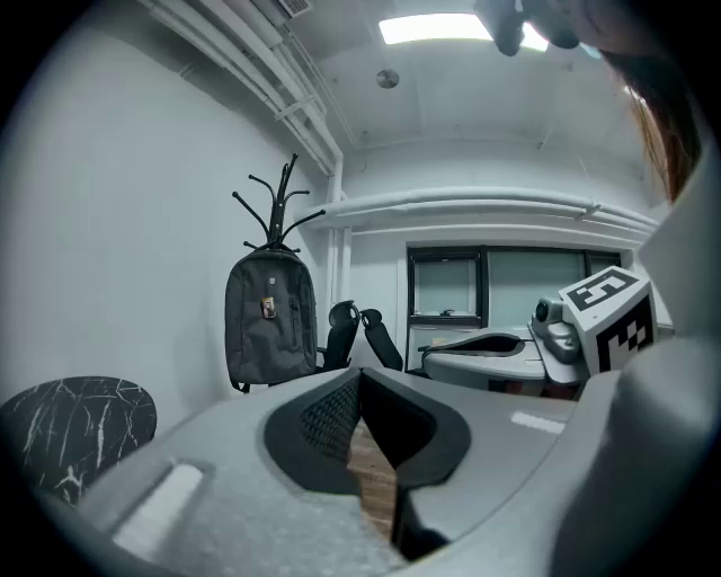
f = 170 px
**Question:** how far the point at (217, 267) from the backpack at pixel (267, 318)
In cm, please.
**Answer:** 82.4 cm

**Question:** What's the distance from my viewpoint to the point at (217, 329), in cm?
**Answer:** 93.9 cm

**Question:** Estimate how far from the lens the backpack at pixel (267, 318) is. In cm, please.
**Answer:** 52.4 cm

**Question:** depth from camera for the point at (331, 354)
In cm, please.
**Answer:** 104.3 cm

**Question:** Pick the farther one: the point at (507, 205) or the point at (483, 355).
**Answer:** The point at (507, 205)

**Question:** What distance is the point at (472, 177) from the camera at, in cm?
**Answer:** 147.6 cm

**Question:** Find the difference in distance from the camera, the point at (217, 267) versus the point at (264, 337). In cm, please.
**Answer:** 45.1 cm

